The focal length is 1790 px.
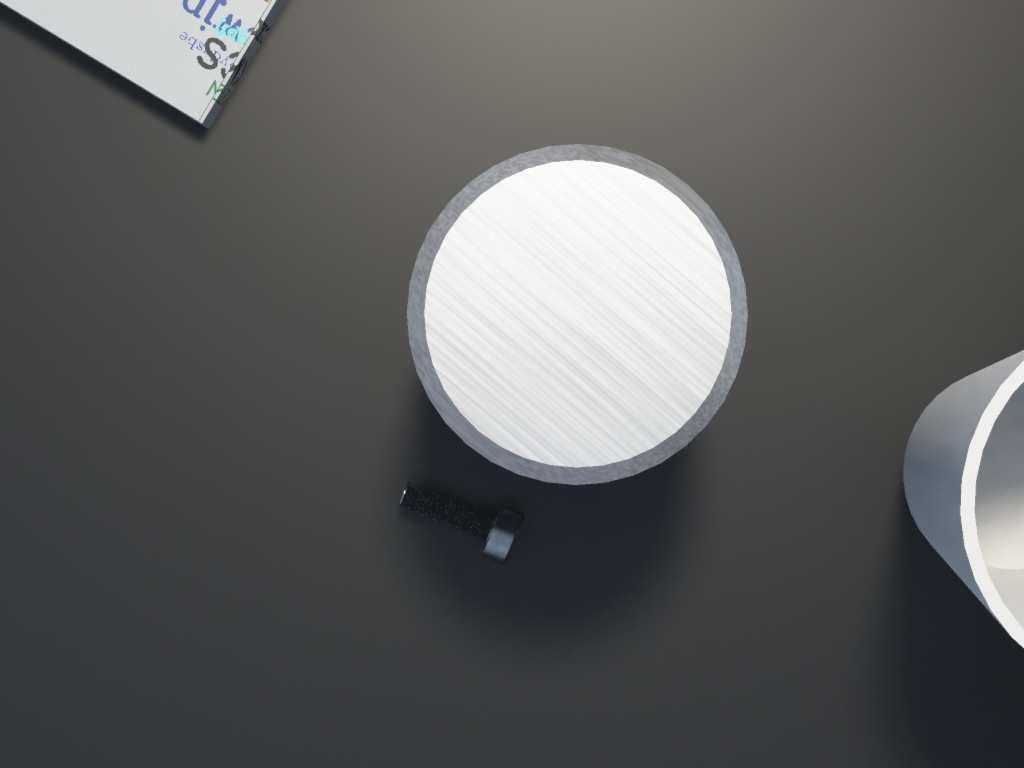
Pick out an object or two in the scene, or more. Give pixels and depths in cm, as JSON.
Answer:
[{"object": "can", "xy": [577, 314], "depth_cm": 38.5}]

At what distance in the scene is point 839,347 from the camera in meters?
0.495

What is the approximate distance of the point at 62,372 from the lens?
0.495 m

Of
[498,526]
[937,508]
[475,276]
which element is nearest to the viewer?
[475,276]

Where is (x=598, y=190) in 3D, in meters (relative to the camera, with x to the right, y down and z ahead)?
(0.019, -0.042, 0.384)

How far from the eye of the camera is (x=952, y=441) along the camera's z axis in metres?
0.409

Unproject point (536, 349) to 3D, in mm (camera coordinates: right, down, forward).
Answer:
(5, -7, 385)

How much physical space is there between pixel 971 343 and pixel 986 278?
0.060ft

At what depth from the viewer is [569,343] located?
385 millimetres

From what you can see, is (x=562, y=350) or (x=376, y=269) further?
(x=376, y=269)

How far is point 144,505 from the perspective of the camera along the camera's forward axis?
1.625ft

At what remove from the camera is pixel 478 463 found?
495mm

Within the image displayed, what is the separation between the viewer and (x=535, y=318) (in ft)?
1.262

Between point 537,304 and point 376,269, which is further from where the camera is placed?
point 376,269

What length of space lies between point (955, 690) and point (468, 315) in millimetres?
199

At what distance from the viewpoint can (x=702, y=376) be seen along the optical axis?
1.263ft

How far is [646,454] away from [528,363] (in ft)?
0.105

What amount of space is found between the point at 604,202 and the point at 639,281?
19mm
